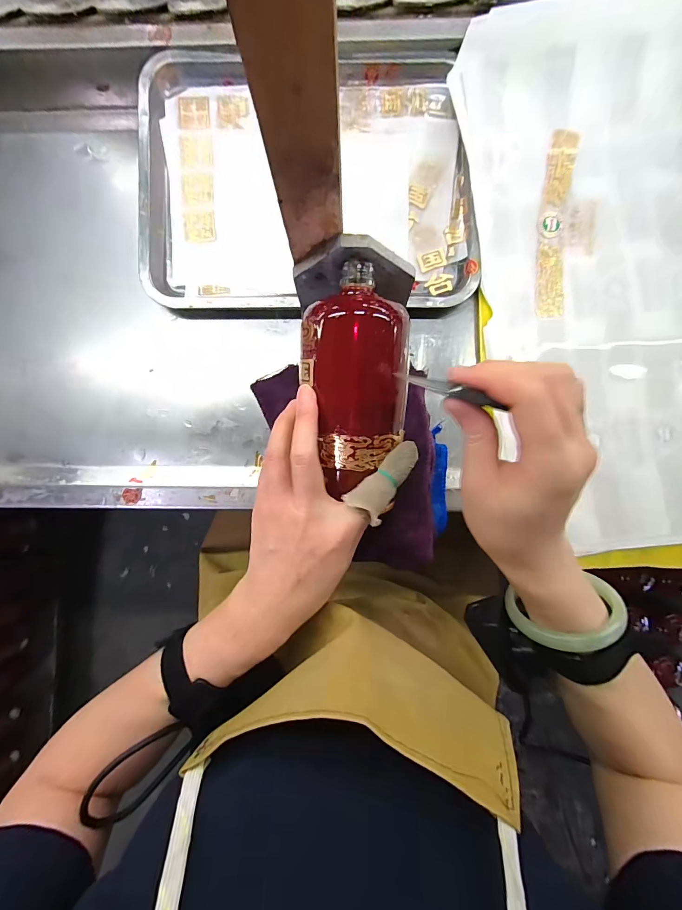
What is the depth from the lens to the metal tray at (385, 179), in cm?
37.3
